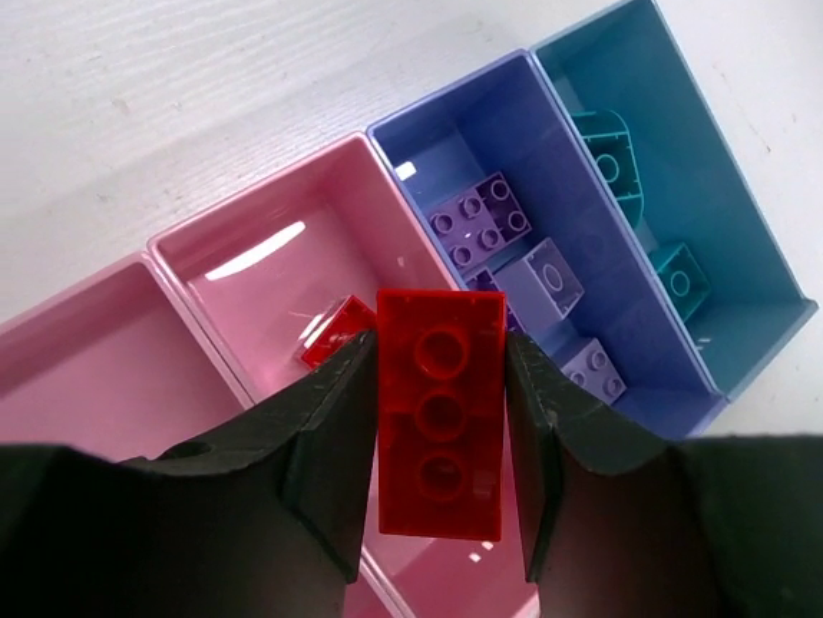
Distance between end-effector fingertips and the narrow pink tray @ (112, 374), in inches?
5.4 in, roughly.
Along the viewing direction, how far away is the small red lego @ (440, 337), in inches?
Roughly 5.3 in.
